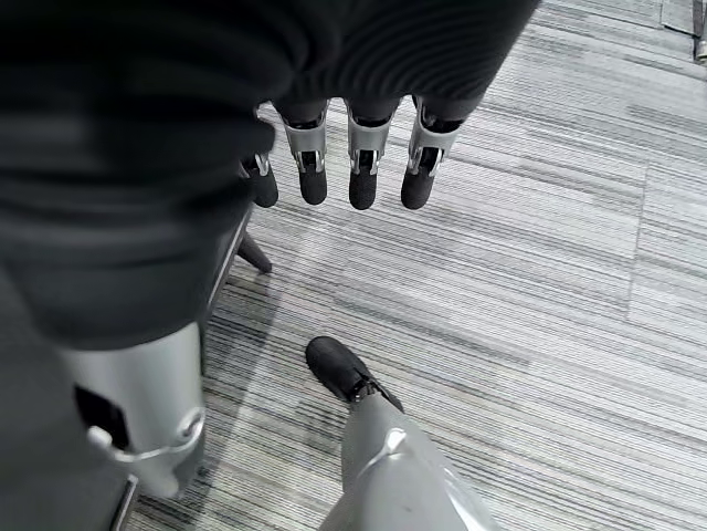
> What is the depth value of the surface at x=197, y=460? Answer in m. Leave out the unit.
0.092
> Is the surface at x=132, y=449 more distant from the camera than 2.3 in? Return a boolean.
True
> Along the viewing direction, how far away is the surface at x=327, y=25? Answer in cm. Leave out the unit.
6.2
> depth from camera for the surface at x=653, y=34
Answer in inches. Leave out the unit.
27.1
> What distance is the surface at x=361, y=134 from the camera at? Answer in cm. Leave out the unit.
15.0
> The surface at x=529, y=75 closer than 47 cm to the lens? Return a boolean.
False
